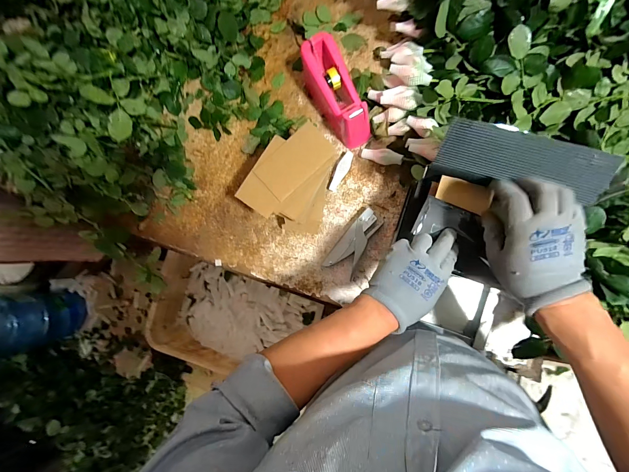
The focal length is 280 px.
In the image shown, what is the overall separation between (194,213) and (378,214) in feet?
1.373

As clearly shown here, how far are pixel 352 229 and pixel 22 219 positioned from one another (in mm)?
852

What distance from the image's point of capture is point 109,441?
113.5 centimetres

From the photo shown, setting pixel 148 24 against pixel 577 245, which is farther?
pixel 148 24

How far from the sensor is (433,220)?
1.396ft

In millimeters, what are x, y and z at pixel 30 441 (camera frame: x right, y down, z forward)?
(-1011, 732, 988)

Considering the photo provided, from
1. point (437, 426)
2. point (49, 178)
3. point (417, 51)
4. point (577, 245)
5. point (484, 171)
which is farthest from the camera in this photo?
point (49, 178)

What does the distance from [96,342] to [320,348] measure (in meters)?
1.597

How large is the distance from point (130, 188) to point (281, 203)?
37.2cm

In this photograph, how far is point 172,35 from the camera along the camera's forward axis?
61.8 cm

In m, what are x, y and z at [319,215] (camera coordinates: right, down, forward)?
(0.011, -0.040, 0.556)

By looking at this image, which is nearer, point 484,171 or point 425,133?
point 484,171

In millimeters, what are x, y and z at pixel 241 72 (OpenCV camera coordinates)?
(-166, -375, 637)

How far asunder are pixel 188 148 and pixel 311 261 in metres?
0.394

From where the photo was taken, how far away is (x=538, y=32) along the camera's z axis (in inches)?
19.12

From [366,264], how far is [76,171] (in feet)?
2.305

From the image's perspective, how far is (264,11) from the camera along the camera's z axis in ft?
2.145

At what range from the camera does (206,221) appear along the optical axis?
63.9 centimetres

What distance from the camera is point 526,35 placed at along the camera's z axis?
18.23 inches

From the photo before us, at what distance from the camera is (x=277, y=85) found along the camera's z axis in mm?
640

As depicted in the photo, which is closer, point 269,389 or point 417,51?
point 269,389

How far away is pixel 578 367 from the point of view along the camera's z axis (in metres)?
0.291

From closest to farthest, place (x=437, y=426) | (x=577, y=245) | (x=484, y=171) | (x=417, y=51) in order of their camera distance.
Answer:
(x=437, y=426), (x=577, y=245), (x=484, y=171), (x=417, y=51)
